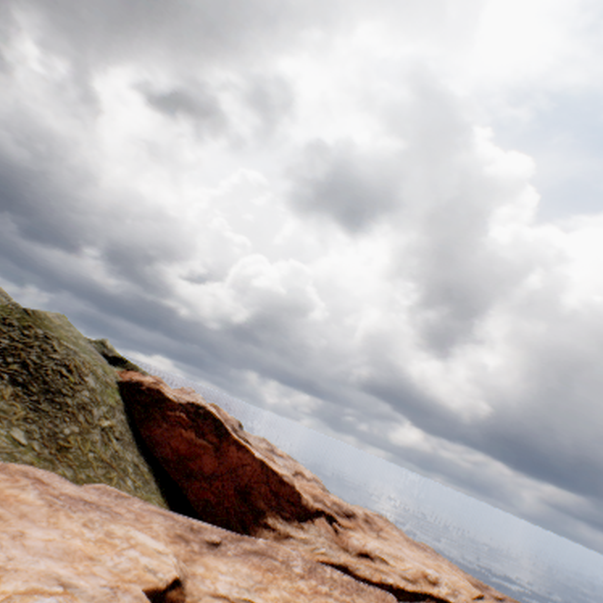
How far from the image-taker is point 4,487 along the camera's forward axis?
93.1ft

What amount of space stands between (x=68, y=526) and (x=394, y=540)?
155 ft

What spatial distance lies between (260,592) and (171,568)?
7.56 metres

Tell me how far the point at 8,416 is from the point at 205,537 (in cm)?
1662

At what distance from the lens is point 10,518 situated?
86.9ft

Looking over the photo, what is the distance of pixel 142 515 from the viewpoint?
34.3m

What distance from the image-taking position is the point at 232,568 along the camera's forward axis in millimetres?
34689

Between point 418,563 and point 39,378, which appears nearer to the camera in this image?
point 39,378

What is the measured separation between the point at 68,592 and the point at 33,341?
1120 inches

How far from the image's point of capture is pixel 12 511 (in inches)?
1059

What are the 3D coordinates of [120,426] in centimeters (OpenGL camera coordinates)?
(-1660, -1131, -4729)

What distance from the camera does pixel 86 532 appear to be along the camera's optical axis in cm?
2832

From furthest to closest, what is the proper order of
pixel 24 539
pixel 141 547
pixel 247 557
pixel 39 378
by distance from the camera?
pixel 39 378
pixel 247 557
pixel 141 547
pixel 24 539

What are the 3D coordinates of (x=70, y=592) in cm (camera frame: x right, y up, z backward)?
(-997, -1244, -2263)

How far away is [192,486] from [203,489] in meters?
1.13

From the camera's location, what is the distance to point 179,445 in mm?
51067

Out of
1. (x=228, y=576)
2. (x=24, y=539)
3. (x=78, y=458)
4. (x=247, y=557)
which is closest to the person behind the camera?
(x=24, y=539)

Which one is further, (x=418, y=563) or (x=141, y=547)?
(x=418, y=563)

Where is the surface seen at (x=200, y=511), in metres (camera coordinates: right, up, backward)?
(-9.47, -19.48, -48.91)

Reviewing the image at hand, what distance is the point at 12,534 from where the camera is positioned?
25282 mm

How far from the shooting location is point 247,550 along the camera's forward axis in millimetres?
37241

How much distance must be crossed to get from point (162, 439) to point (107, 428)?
717 cm

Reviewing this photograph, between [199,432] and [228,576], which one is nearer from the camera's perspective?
[228,576]
